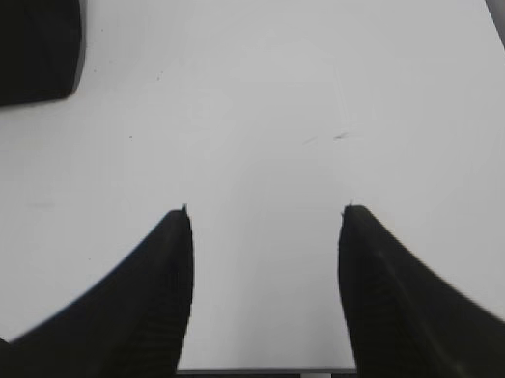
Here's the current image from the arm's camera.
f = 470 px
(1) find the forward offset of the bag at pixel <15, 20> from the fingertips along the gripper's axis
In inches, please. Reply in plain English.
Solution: The bag at pixel <15, 20> lies ahead of the gripper tips, along the gripper axis, by 9.9 inches.
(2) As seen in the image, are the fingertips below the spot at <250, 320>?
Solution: No.
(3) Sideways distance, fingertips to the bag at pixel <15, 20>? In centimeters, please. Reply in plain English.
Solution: The TCP must translate sideways to align with the bag at pixel <15, 20>, by 17.4 centimeters to the left.
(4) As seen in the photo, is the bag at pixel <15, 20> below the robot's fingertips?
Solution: No.
